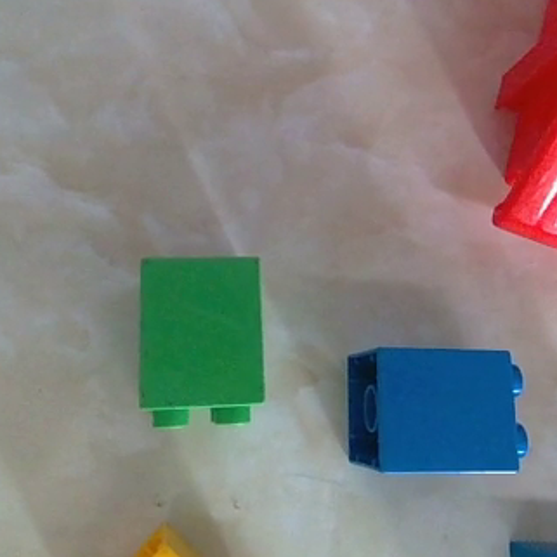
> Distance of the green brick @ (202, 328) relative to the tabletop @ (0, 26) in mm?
About 125 millimeters.
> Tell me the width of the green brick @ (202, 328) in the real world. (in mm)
About 31 millimeters.
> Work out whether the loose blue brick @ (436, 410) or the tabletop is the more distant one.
The tabletop.
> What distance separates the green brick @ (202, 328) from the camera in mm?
About 176 millimeters.
